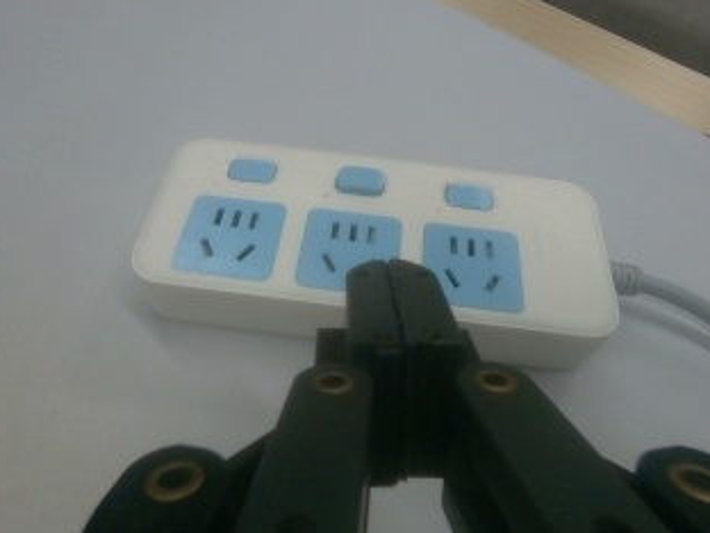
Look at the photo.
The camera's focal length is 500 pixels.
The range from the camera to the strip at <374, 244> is 0.17 m.
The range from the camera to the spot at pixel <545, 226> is 0.19 m.
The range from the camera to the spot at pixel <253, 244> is 0.17 m.
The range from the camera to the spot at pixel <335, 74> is 0.28 m.
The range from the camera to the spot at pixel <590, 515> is 0.05 m.
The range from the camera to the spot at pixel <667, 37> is 1.61 m.
